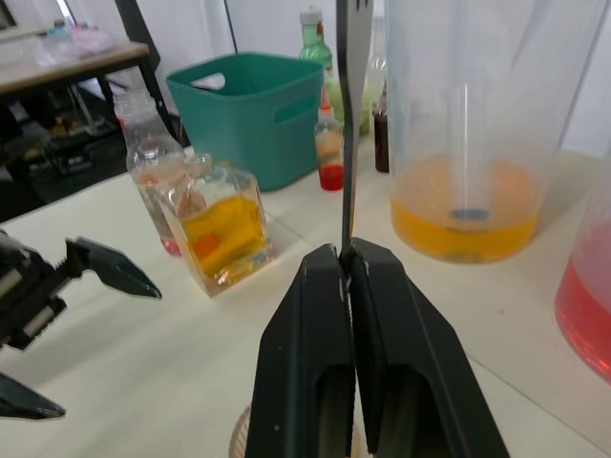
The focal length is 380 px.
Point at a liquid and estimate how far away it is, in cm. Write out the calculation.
Position in the image: (225, 238)
Edges: (194, 257), (263, 224)
Apparent size = √((263 − 194)² + (257 − 224)²) = 76 px
Physical size ≈ 8.0 cm
Distance from the camera = focal length × physical size ÷ apparent size = 380 × 8.0 ÷ 76 = 40.0 cm
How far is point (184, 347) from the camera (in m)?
0.36
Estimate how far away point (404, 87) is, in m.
0.35
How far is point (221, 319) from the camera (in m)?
0.38
